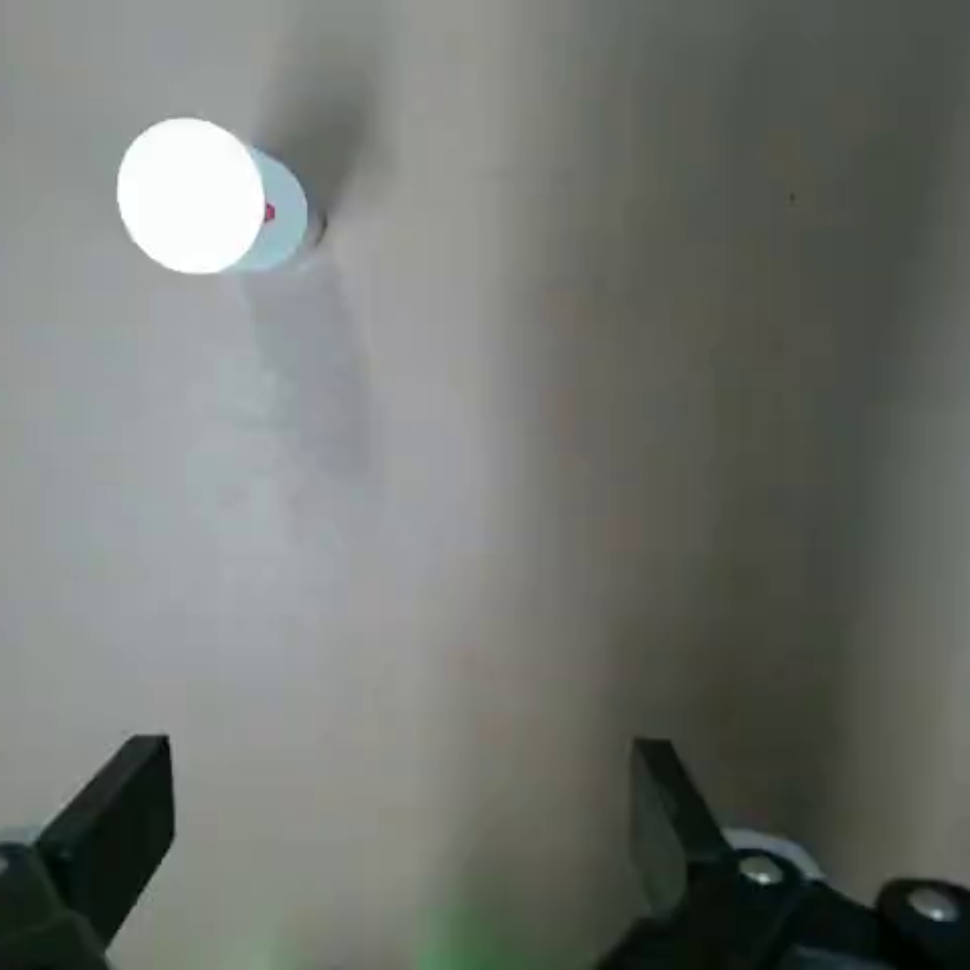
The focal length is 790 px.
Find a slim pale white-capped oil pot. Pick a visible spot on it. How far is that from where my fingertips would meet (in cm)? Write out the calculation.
Where the fingertips would meet: pixel (406, 750), depth: about 15.6 cm
Slim pale white-capped oil pot: pixel (209, 199), depth: about 31.3 cm
Forward = object depth - fingertip depth = 31.3 - 15.6 = 15.7 cm
Right of the fingertips: about -8.8 cm
Down from the fingertips: about -17.0 cm
Total distance = sqrt(forward^2 + right^2 + down^2) = sqrt(15.7^2 + (-8.8)^2 + (-17.0)^2) = 24.8 cm
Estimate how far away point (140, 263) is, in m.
0.489
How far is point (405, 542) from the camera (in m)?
0.545
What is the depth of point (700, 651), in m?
0.574
